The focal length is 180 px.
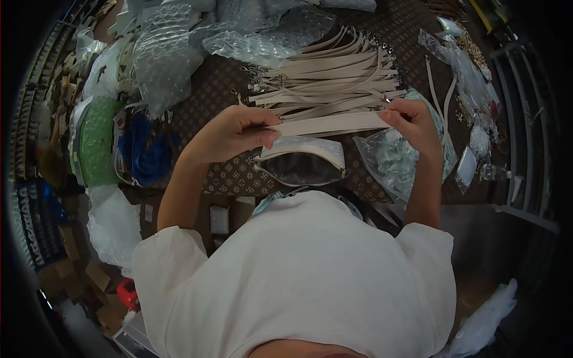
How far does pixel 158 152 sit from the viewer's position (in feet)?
1.890

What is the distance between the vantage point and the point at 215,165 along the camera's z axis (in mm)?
580

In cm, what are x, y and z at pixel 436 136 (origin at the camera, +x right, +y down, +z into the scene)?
(22.5, -6.4, 19.8)

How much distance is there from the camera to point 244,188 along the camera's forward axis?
0.576 m

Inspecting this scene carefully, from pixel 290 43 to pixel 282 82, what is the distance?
5.36 inches

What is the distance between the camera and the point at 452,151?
0.434 metres

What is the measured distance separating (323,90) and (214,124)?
1.256 feet

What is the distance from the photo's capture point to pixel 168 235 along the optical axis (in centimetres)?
23.9

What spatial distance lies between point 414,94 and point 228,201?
1.322 m

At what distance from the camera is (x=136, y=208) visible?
0.681 m

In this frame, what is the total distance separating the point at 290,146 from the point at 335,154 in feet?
0.367

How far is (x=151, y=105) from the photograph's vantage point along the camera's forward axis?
466 mm

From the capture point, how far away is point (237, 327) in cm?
12.8

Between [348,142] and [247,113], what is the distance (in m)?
0.401

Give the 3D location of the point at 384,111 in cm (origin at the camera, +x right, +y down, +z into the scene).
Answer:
(13.1, -9.0, 20.7)

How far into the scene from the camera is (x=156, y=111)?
1.628 ft

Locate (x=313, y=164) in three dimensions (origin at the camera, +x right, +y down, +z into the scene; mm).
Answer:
(62, -35, 419)

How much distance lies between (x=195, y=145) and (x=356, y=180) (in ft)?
1.527
